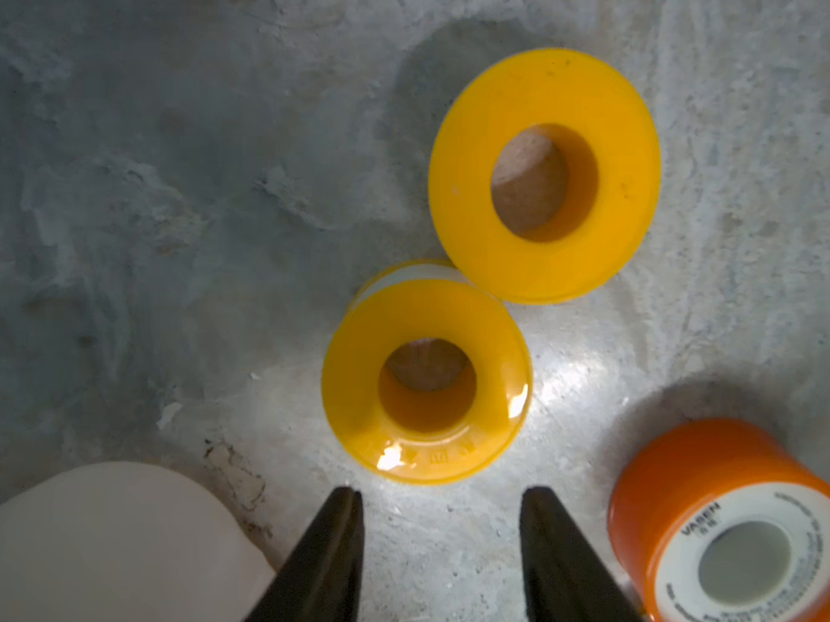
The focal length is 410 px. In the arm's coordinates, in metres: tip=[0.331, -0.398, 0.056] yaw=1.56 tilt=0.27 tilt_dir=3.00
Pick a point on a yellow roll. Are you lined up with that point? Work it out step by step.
Yellow roll: pixel (427, 438)
Going straight down, the gripper lands at: (440, 438)
Offset right in the picture ≈ -0.004 m
Offset up in the picture ≈ 0.000 m
Picture right, in the arm's axes = (cos(yaw), sin(yaw)) = (cos(1.56), sin(1.56)) = (0.011, 1.000)
Picture up, in the arm's axes = (-sin(yaw), cos(yaw)) = (-1.000, 0.011)
Move = offset right × picture right + offset up × picture up = -0.004 × (0.011, 1.000) + 0.000 × (-1.000, 0.011) = (0.000, -0.004) m
Target = tip + move = (0.331, -0.398) + (0.000, -0.004) = (0.331, -0.402) m
Length of the move = √(0.000² + (-0.004)²) = 0.004 m
Lined up (within 0.02 m)? 0.004 < 0.02, so yes
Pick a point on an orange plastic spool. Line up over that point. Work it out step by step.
Orange plastic spool: pixel (736, 539)
Going straight down, the gripper lands at: (440, 438)
Offset right in the picture ≈ 0.098 m
Offset up in the picture ≈ -0.040 m
Picture right, in the arm's axes = (cos(yaw), sin(yaw)) = (cos(1.56), sin(1.56)) = (0.011, 1.000)
Picture up, in the arm's axes = (-sin(yaw), cos(yaw)) = (-1.000, 0.011)
Move = offset right × picture right + offset up × picture up = 0.098 × (0.011, 1.000) + (-0.040) × (-1.000, 0.011) = (0.041, 0.098) m
Target = tip + move = (0.331, -0.398) + (0.041, 0.098) = (0.372, -0.300) m
Length of the move = √(0.041² + 0.098²) = 0.106 m
Lined up before moving (within 0.02 m)? 0.106 ≥ 0.02, so no
